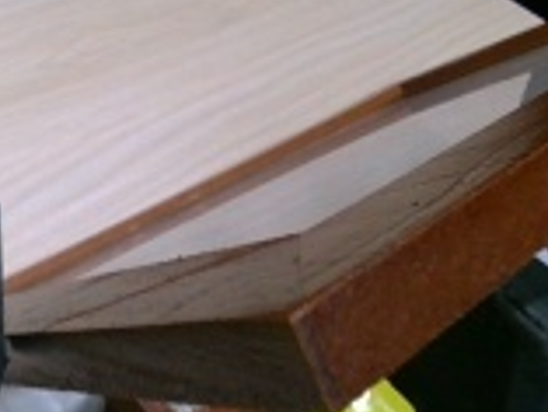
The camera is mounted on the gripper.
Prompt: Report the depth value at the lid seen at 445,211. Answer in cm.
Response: 7.2 centimeters

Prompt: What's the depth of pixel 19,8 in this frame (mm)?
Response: 428 millimeters

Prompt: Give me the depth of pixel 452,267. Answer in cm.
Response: 7.2 centimeters

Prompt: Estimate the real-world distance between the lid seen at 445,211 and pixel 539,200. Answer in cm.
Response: 1.4 centimeters

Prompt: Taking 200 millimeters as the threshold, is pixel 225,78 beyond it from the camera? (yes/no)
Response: Yes

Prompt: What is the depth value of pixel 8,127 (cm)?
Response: 36.0 centimeters

